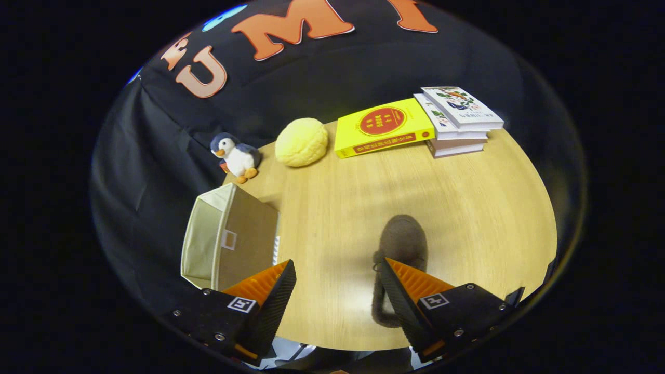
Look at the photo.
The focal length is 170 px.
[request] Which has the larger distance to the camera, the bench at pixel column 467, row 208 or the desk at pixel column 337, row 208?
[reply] The desk sits farther back.
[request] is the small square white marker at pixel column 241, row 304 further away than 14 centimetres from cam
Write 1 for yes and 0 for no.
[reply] 0
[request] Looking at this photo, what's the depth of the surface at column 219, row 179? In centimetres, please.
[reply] About 92.9 centimetres from the camera.
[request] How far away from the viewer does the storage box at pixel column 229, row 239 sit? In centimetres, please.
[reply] 26.7 centimetres.
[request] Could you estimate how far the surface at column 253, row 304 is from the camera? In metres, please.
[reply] I'd estimate 0.063 metres.
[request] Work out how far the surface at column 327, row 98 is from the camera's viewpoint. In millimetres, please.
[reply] Maybe 555 millimetres.
